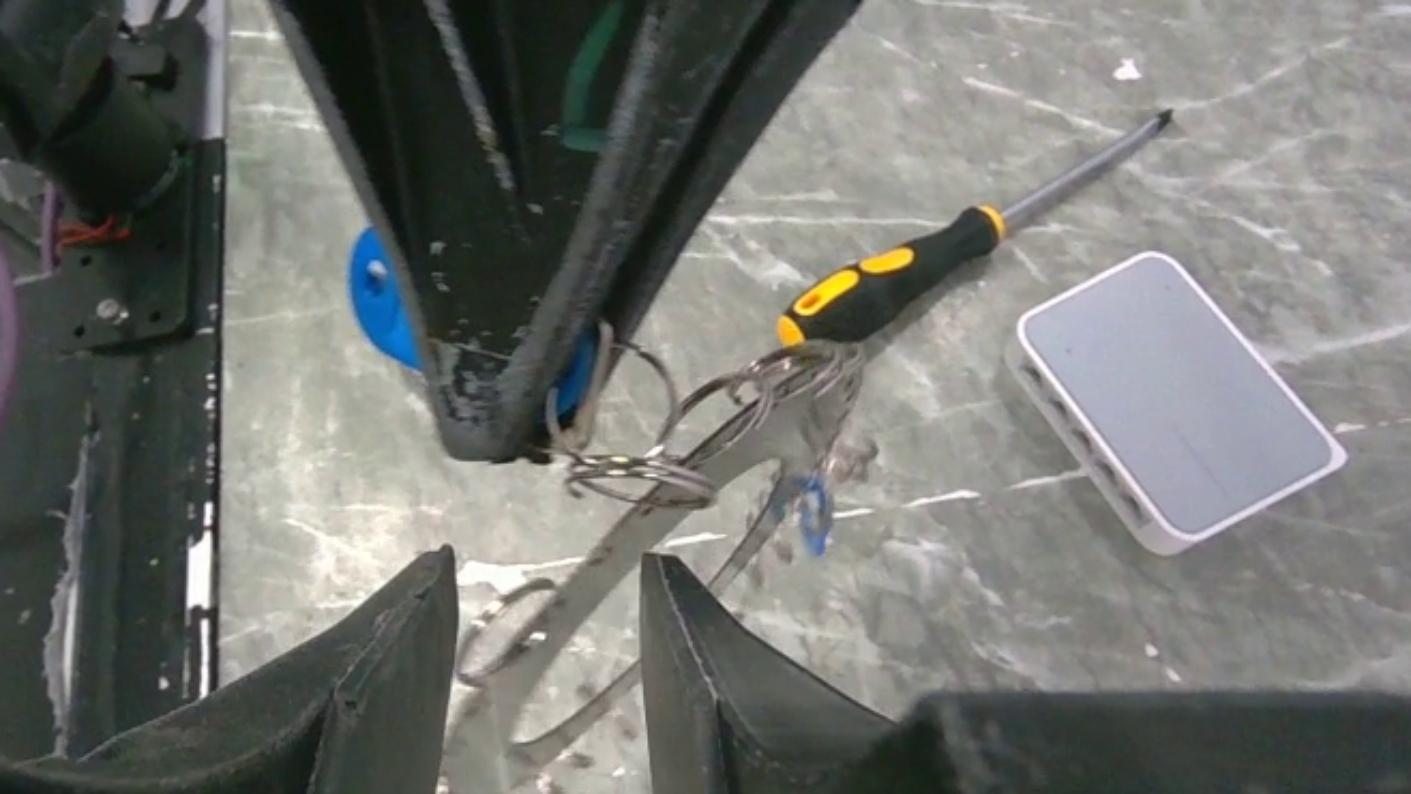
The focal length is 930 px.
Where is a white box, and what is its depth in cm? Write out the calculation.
Location: (1174, 398)
Opposite edges: (1082, 283), (1254, 514)
Span in pixels = √((1254 − 1082)² + (514 − 283)²) = 288 px
True span ≈ 10.3 cm
Depth = focal length × true span ÷ span in pixels = 930 × 10.3 ÷ 288 = 33.3 cm
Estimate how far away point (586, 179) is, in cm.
11.2
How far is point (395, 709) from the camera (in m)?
0.105
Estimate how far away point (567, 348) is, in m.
0.124
